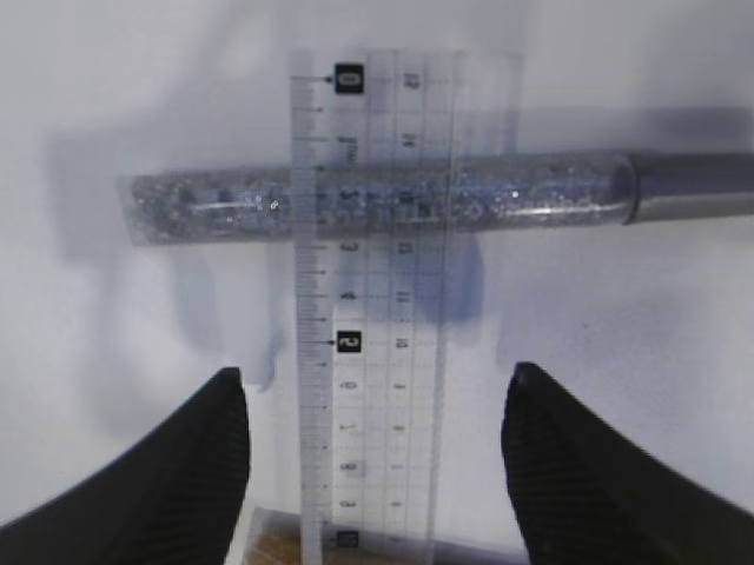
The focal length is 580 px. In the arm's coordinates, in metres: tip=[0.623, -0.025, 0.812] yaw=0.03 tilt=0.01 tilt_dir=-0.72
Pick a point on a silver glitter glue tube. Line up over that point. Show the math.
Silver glitter glue tube: at (401, 198)
Where the gripper would land: (373, 381)
Error right in the picture ~ 0.005 m
Error up in the picture ~ 0.039 m
Picture right, in the arm's axes = (cos(yaw), sin(yaw)) = (cos(0.03), sin(0.03)) = (1.000, 0.030)
Picture up, in the arm's axes = (-sin(yaw), cos(yaw)) = (-0.030, 1.000)
Move = error right * picture right + error up * picture up = 0.005 * (1.000, 0.030) + 0.039 * (-0.030, 1.000) = (0.004, 0.039) m
New position = tip + move = (0.623, -0.025) + (0.004, 0.039) = (0.627, 0.014) m
Distance to move = sqrt(0.004**2 + 0.039**2) = 0.039 m
Lined up already (within 0.02 m)? 0.039 >= 0.02, so no
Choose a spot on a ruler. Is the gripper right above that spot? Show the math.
Ruler: at (376, 305)
Where the gripper would land: (373, 381)
Error right in the picture ~ 0.001 m
Error up in the picture ~ 0.018 m
Picture right, in the arm's axes = (cos(yaw), sin(yaw)) = (cos(0.03), sin(0.03)) = (1.000, 0.030)
Picture up, in the arm's axes = (-sin(yaw), cos(yaw)) = (-0.030, 1.000)
Move = error right * picture right + error up * picture up = 0.001 * (1.000, 0.030) + 0.018 * (-0.030, 1.000) = (0.000, 0.018) m
New position = tip + move = (0.623, -0.025) + (0.000, 0.018) = (0.623, -0.007) m
Distance to move = sqrt(0.000**2 + 0.018**2) = 0.018 m
Lined up (within 0.02 m)? 0.018 < 0.02, so yes
